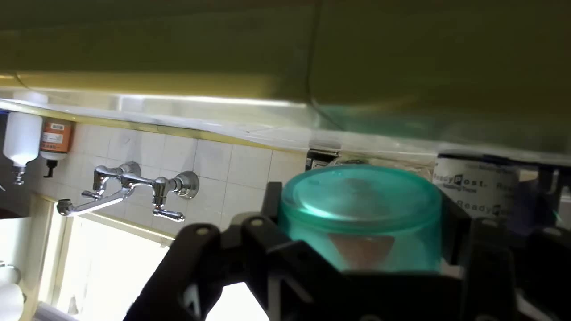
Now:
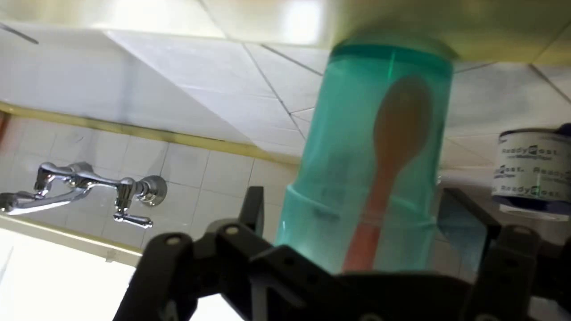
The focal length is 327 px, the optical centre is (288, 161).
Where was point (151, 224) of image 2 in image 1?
[183, 218]
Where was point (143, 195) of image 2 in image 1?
[178, 190]
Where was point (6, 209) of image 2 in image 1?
[65, 213]
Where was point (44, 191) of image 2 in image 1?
[101, 191]
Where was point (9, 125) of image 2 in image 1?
[76, 131]
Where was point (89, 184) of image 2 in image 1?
[131, 184]
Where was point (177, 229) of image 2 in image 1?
[208, 219]
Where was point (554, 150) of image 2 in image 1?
[480, 181]
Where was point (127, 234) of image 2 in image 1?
[171, 225]
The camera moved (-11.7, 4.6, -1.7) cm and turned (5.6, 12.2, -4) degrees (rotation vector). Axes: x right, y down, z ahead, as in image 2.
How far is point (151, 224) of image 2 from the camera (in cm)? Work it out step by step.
In image 1: (183, 218)
Lens distortion: small
Corrected for the turn = (183, 218) rotated by (-5.6, -12.2, 4) degrees = (90, 248)
Parallax in x = 90 - 151 = -61 px
Pixels from centre = 90 - 288 = -198 px
Depth = (focal length * move right - pixels from centre * move ahead) / parallax = (327 * (-11.7) - (-198) * (-1.7)) / (-61) = (-3825.9 - 336.6) / (-61) = -4162.5 / (-61) = 68.2 cm
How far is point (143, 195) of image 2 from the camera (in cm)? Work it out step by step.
In image 1: (178, 190)
Lens distortion: small
Corrected for the turn = (178, 190) rotated by (-5.6, -12.2, 4) degrees = (88, 216)
Parallax in x = 88 - 143 = -55 px
Pixels from centre = 88 - 288 = -200 px
Depth = (focal length * move right - pixels from centre * move ahead) / parallax = (327 * (-11.7) - (-200) * (-1.7)) / (-55) = (-3825.9 - 340) / (-55) = -4165.9 / (-55) = 75.7 cm
